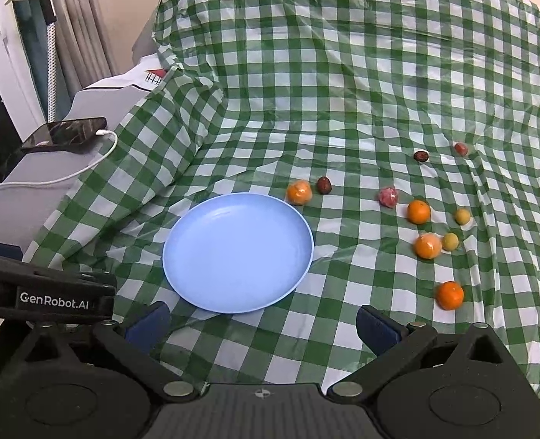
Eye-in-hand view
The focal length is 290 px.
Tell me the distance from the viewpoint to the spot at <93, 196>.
13.7in
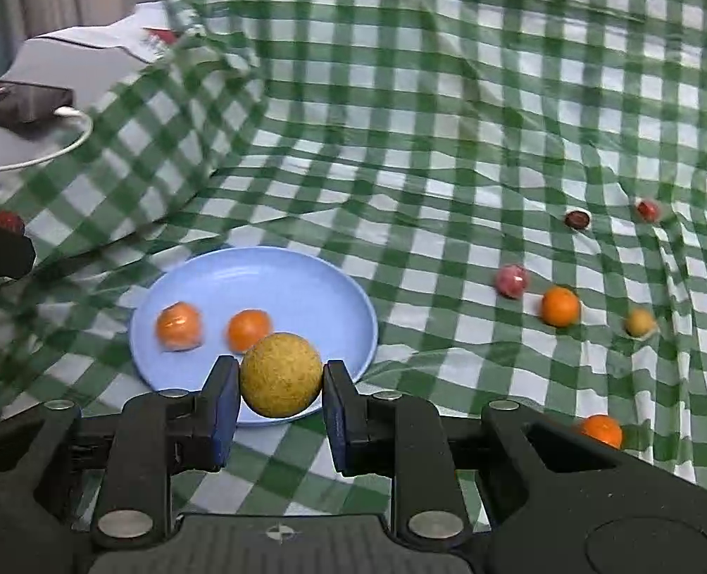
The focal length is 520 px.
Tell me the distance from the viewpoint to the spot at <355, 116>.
27.8in
